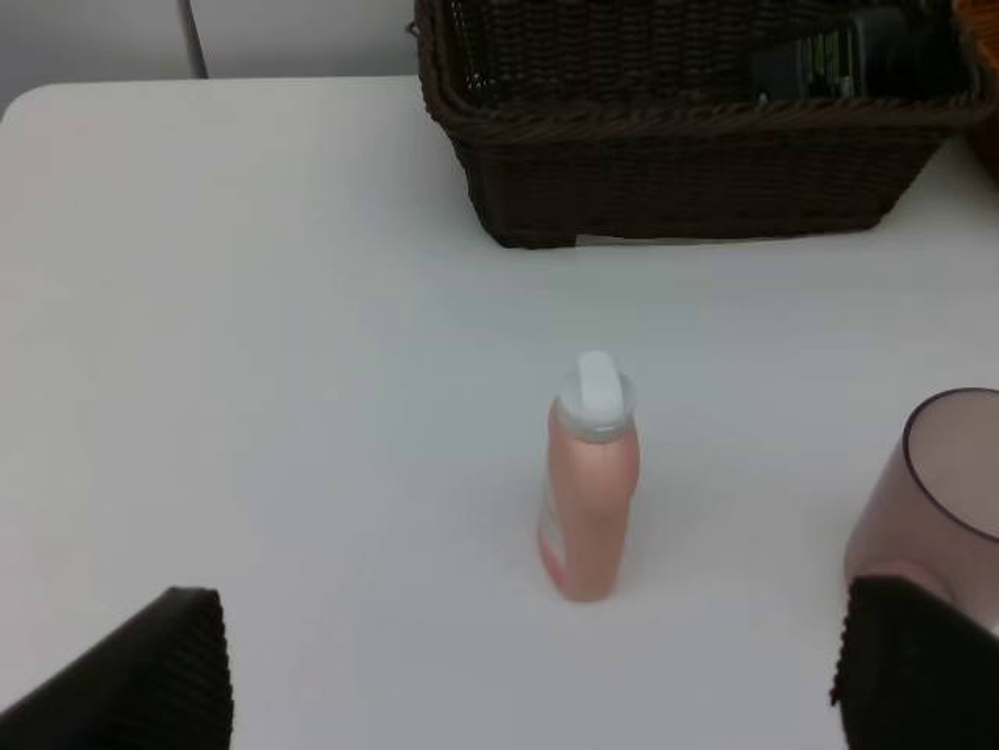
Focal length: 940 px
If you kept only the pixel columns with index above width / 2, would the mauve cup at [927, 527] still be visible? -> Yes
Pushing the mauve cup at [927, 527] in a straight line until it touches the pink bottle at [590, 483]: which way does the mauve cup at [927, 527] travel in the camera's view, right or left? -> Left
